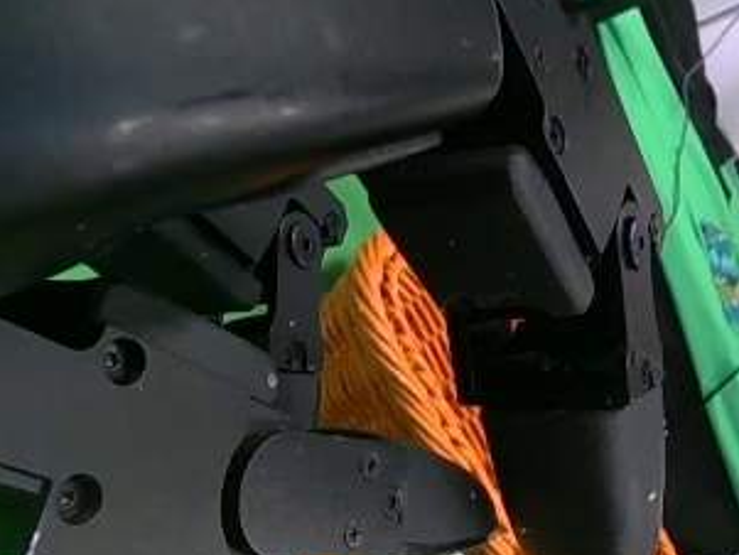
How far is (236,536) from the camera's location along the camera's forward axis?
4.63 inches

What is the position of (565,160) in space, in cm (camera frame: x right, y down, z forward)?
(2.6, -1.5, 12.8)

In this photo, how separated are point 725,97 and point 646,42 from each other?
909 millimetres

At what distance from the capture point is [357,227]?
1.684 ft

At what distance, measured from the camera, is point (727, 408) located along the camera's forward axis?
98.5cm

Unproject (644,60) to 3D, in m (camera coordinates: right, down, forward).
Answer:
(0.286, -0.226, 0.996)

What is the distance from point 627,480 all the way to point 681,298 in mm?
847

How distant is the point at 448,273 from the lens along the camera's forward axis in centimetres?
13.6

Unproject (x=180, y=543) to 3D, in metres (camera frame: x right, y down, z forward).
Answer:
(-0.022, 0.031, 0.114)

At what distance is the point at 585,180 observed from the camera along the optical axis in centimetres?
13.4

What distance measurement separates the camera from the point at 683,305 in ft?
3.124

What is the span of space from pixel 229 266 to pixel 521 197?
4.2 centimetres

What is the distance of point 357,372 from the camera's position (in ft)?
1.126

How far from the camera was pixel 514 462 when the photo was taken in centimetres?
15.7

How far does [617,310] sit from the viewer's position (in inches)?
5.65
